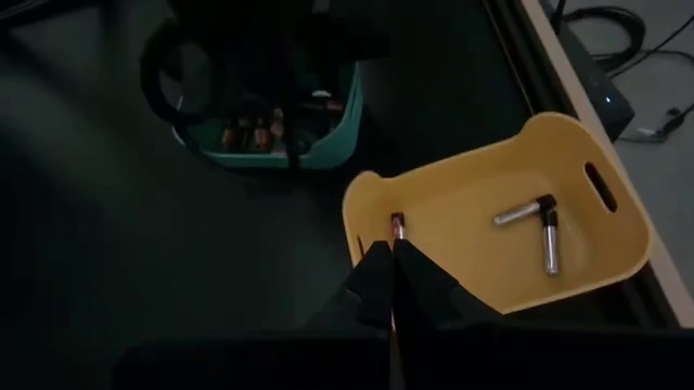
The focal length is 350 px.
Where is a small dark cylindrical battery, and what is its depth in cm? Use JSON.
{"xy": [550, 220], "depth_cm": 23.9}
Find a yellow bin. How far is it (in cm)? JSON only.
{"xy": [449, 195], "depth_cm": 27.3}
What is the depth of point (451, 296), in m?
0.069
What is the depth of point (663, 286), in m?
0.203
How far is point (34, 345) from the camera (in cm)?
32.1
